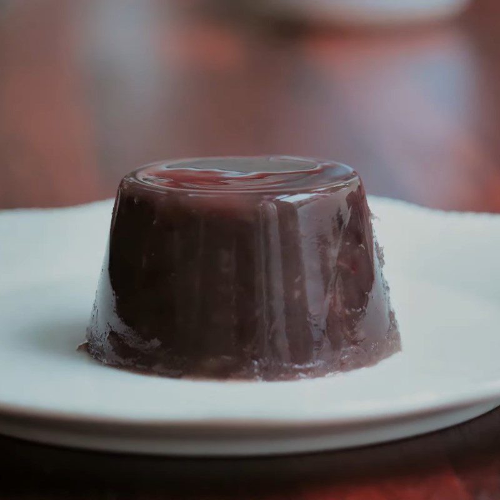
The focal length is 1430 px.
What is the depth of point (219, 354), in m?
0.316
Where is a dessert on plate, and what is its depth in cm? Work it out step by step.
Pixel: (242, 271)
Edge pixels: (102, 271), (382, 274)
Apparent size = √((382 - 102)² + (274 - 271)²) = 280 px
Physical size ≈ 6.3 cm
Depth = focal length × physical size / apparent size = 1430 × 6.3 / 280 = 32.2 cm
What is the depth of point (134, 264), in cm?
32.9
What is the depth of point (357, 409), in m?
0.274
